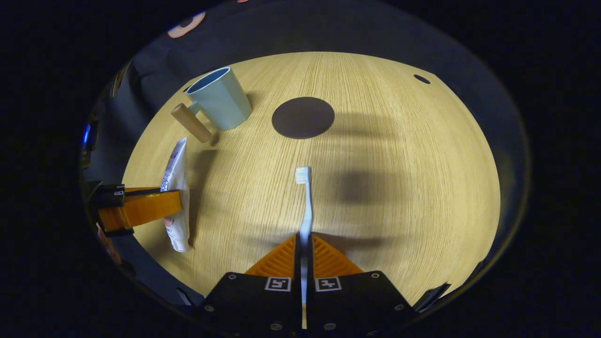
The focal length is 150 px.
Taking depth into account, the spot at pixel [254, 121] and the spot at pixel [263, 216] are 156mm apart.
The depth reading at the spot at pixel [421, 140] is 160mm.
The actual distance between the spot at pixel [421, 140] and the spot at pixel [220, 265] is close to 328mm.
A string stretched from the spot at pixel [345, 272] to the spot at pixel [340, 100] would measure 244mm.
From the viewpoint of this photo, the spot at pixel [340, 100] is 205mm away.
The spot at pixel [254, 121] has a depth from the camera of 209mm.
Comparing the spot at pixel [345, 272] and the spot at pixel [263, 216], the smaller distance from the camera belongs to the spot at pixel [345, 272].
